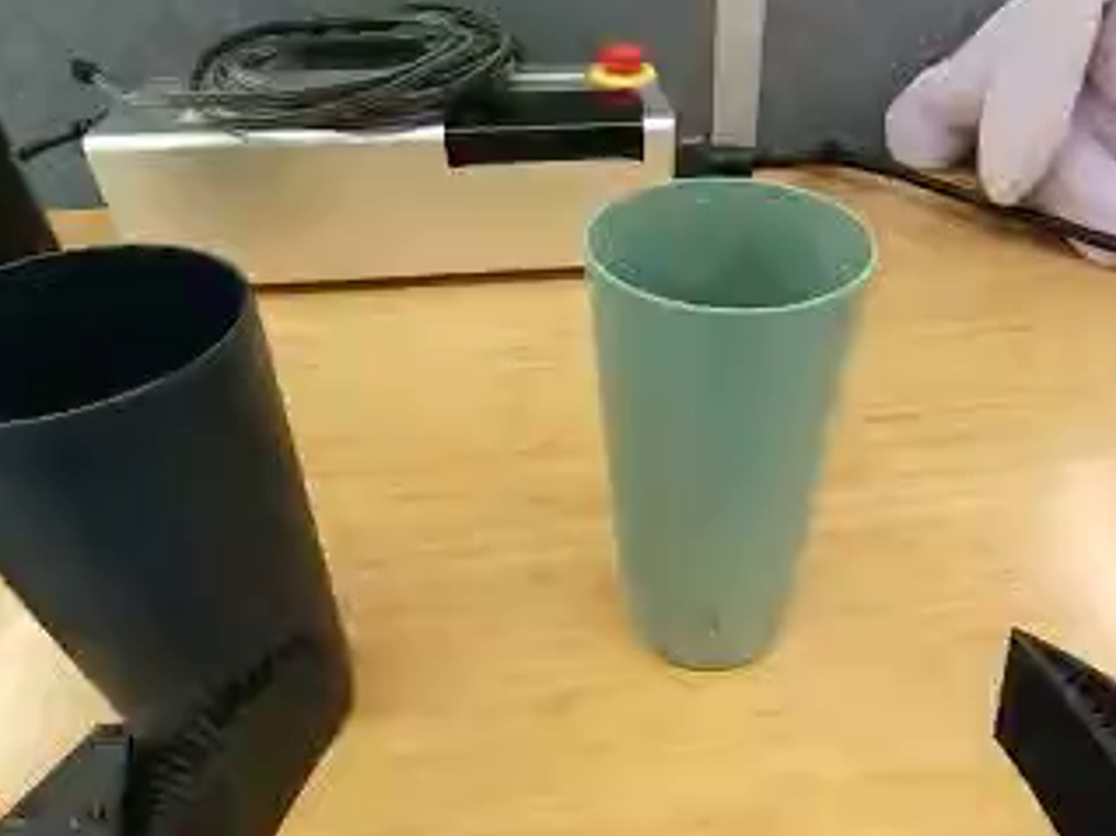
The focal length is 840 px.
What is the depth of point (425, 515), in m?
0.39
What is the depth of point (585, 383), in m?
0.47
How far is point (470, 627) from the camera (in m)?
0.34
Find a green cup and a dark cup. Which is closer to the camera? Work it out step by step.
Green cup: at (729, 285), depth: about 29.8 cm
Dark cup: at (138, 487), depth: about 19.3 cm
Depths: 19.3 < 29.8
Closer: dark cup
